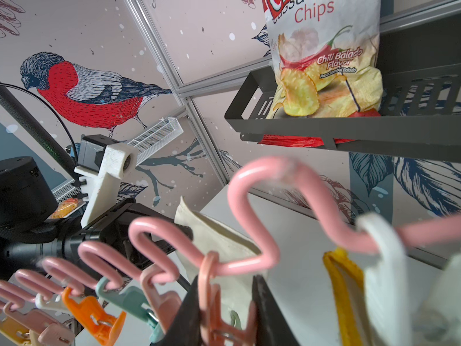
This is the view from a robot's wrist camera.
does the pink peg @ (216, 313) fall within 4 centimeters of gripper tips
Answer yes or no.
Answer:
Yes.
